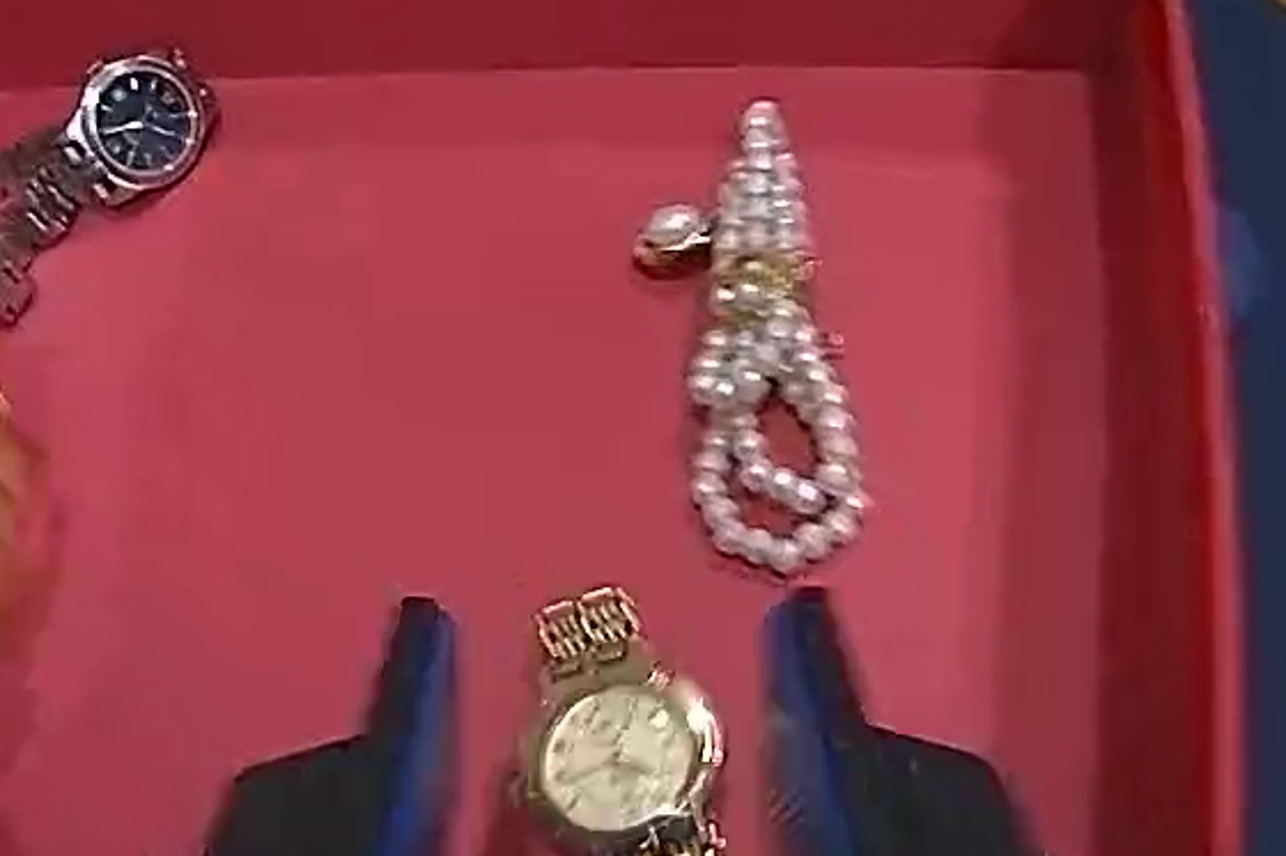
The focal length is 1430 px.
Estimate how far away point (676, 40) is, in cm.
23.6
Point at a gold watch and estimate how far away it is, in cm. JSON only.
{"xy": [621, 756], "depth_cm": 15.0}
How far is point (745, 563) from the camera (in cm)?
17.9
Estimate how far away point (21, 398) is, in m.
0.223
